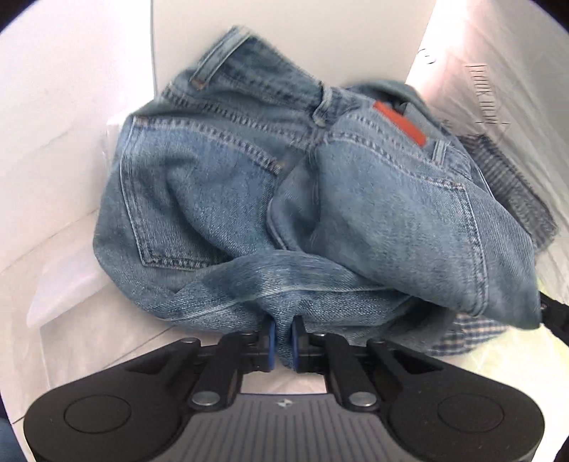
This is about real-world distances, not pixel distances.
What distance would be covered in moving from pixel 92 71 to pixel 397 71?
0.379 meters

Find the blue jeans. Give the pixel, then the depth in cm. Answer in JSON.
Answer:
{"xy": [302, 220], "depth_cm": 18.3}

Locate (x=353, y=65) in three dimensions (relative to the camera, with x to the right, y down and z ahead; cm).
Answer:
(8.1, -22.8, 24.3)

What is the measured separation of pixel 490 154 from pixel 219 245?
0.463 m

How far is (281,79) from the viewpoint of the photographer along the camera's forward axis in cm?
18.1

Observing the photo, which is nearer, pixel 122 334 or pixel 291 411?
pixel 291 411

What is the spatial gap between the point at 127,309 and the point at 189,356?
0.143 m

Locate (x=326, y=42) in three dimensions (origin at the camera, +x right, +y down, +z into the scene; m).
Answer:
(0.043, -0.218, 0.198)

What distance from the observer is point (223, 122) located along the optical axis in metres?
0.182

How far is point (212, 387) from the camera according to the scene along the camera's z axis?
64 millimetres

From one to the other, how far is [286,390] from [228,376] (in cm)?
9.4

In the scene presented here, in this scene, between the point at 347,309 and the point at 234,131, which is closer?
the point at 347,309

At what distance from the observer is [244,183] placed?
19.6 centimetres

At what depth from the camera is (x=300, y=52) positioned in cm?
19.5

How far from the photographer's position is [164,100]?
0.147 m

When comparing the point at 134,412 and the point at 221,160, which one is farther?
the point at 221,160

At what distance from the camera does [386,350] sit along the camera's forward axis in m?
0.085

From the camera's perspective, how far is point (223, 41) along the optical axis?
0.458 ft
